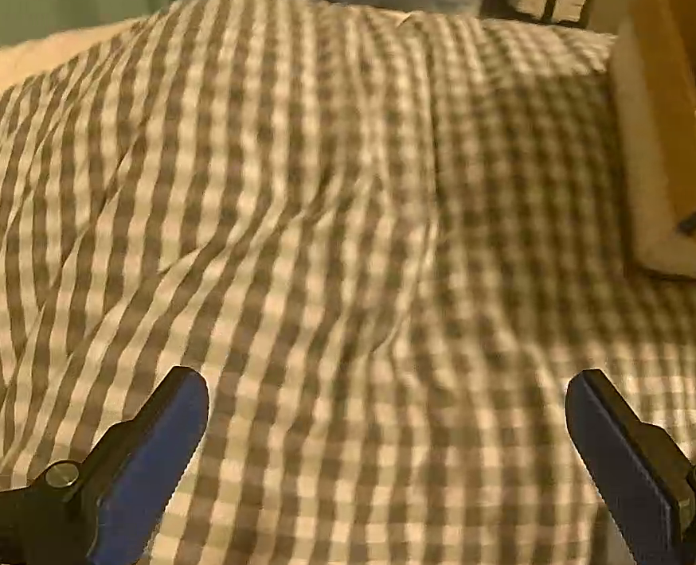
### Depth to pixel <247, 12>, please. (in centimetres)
around 31.0 centimetres

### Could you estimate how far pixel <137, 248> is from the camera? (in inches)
around 9.0 inches

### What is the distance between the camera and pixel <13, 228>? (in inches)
around 9.1 inches

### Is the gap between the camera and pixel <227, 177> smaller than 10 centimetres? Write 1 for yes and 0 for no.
0

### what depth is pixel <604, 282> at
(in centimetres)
around 26.9 centimetres

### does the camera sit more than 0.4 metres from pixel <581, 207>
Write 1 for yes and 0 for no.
0

